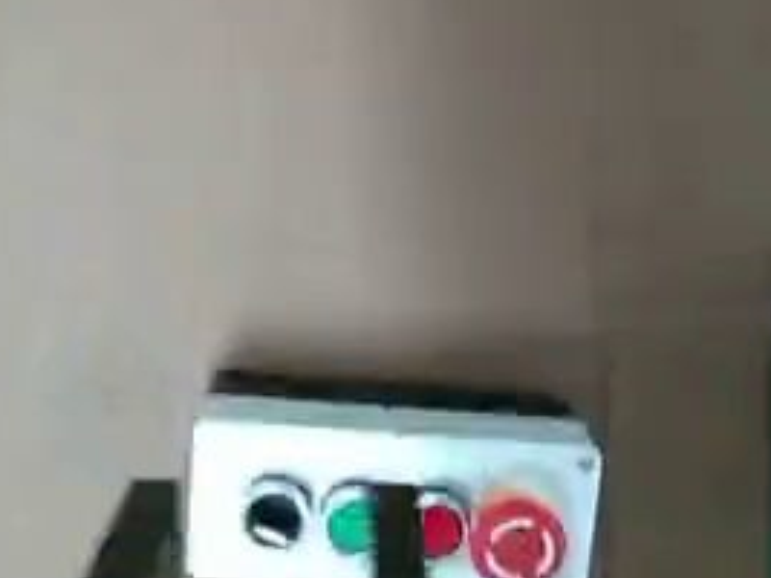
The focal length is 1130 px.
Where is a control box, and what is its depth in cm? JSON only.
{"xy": [290, 452], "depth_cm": 46.4}
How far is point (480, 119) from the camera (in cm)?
51.0
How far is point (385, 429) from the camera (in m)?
0.467
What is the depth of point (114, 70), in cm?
50.4
